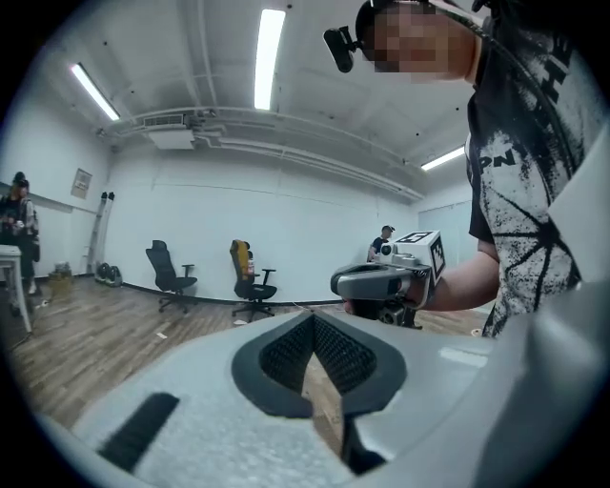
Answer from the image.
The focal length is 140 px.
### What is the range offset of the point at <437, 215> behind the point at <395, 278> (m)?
2.74

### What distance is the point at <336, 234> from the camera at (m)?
3.10

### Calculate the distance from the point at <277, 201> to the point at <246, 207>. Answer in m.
0.63

